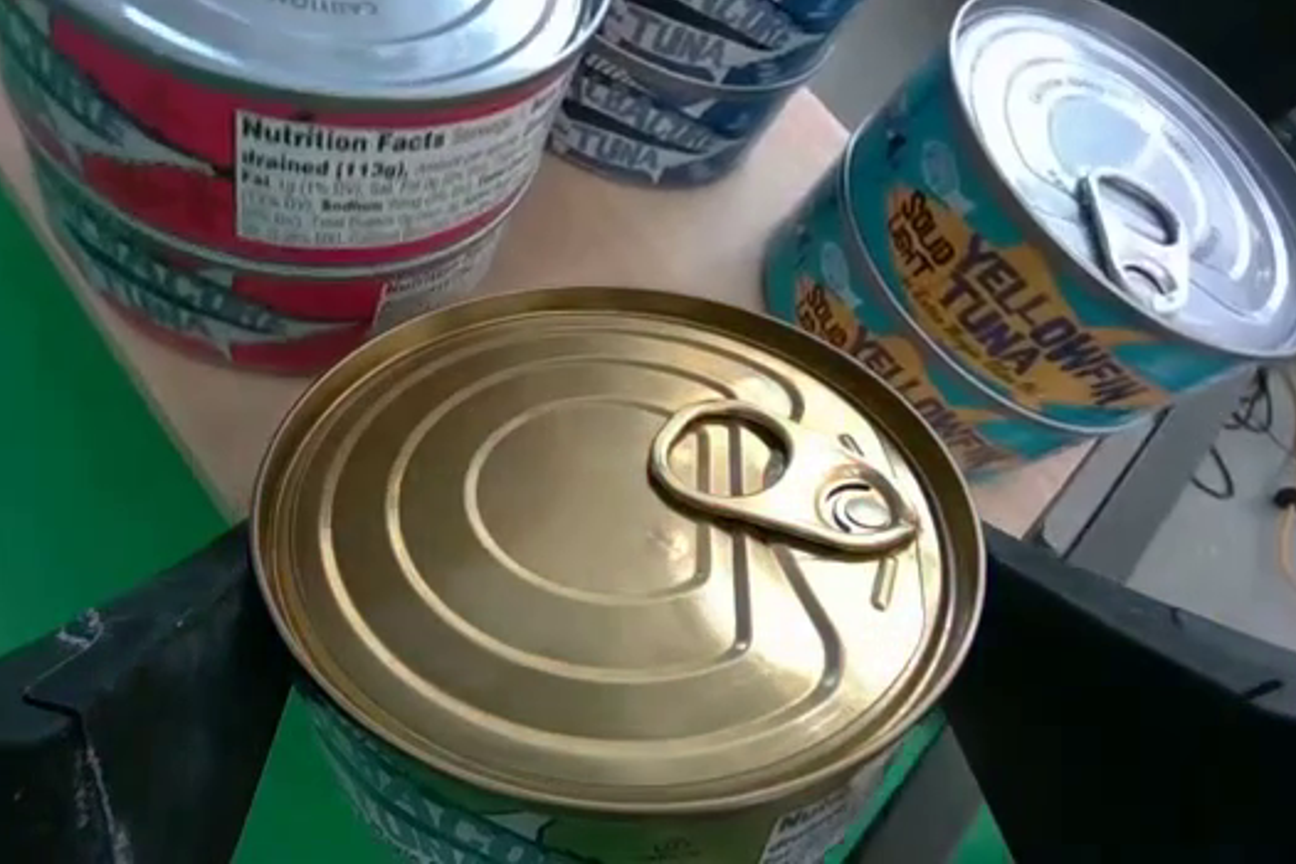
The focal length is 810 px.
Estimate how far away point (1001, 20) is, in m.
0.153
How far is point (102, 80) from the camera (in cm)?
9.3
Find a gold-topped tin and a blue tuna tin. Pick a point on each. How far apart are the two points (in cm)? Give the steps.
Gold-topped tin: at (620, 531), depth ≈ 9.0 cm
Blue tuna tin: at (1042, 223), depth ≈ 12.6 cm
Difference across the image ≈ 8.3 cm
Depth difference = 12.6 - 9.0 = 3.6 cm
Straight-line distance = √(difference across the image² + depth difference²) = √(8.3² + 3.6²) = 9.0 cm
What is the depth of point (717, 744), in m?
0.074
